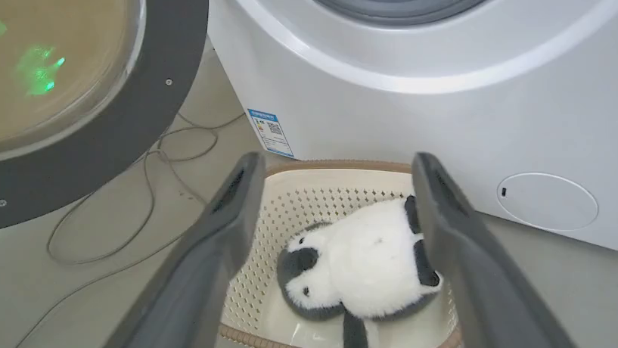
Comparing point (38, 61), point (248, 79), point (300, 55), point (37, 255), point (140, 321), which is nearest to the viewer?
point (140, 321)

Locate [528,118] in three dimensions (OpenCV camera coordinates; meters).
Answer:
(0.236, -0.059, 0.381)

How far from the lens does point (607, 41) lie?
285 millimetres

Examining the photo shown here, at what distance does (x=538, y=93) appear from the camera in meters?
0.353

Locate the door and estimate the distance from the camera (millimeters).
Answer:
[166, 61], 464 millimeters

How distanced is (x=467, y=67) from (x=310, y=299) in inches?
13.17

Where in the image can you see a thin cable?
(150,175)

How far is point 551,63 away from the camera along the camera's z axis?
324 millimetres

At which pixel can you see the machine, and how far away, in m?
(452,84), 0.409 m

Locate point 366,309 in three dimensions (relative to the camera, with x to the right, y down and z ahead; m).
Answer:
(0.068, 0.158, 0.448)

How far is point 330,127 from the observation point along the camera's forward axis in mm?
580

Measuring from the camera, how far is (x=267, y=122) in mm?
669

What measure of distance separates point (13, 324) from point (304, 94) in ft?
2.104

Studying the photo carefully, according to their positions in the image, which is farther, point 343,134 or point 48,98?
point 343,134

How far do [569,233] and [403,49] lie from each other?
1.080 ft

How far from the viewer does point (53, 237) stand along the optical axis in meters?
0.807

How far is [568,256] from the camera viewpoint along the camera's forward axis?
49.5 centimetres

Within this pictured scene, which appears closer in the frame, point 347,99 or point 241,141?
point 347,99

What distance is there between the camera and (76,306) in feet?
2.188

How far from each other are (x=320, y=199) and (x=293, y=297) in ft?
0.471
